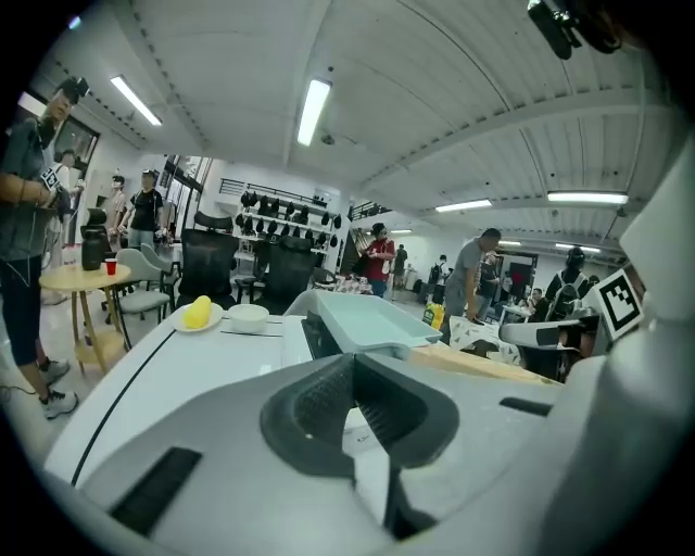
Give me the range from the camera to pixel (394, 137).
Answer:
1.924 m
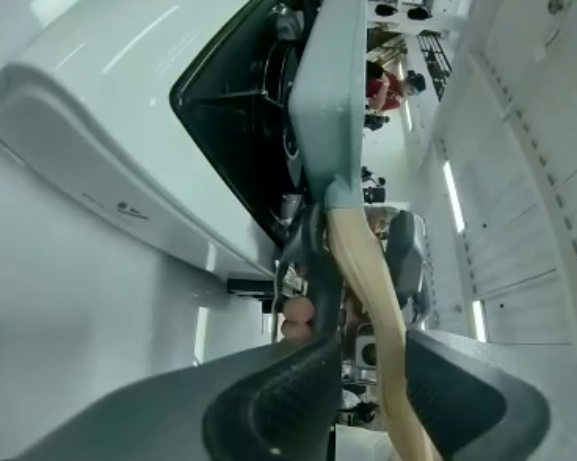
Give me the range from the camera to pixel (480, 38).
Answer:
2.002 m
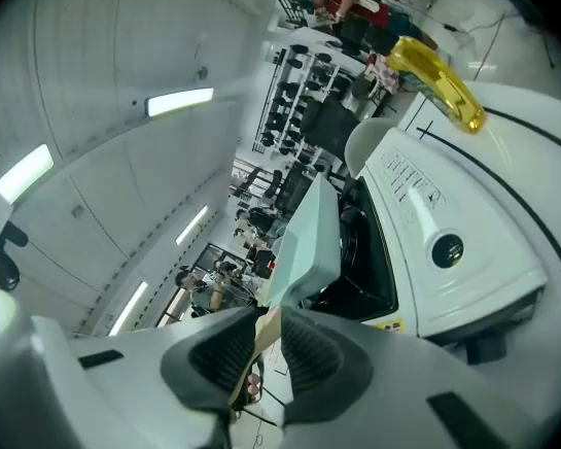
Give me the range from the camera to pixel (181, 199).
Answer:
2.864 m
